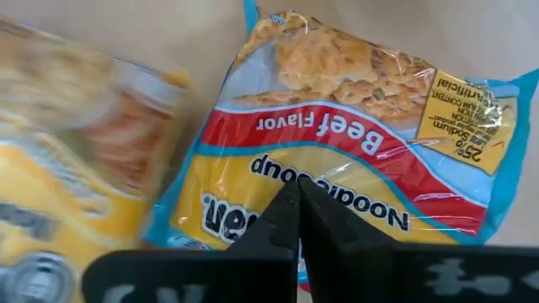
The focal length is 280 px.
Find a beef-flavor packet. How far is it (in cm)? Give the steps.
Position in the image: (354, 160)
Endpoints: (206, 123), (513, 197)
Span in pixels = √((513 - 206)² + (197 - 123)²) = 316 px
Physical span ≈ 13.3 cm
Depth = focal length × physical span / span in pixels = 280 × 13.3 / 316 = 11.8 cm
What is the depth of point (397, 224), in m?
0.11
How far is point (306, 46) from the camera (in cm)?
11.6
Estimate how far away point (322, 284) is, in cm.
7.6
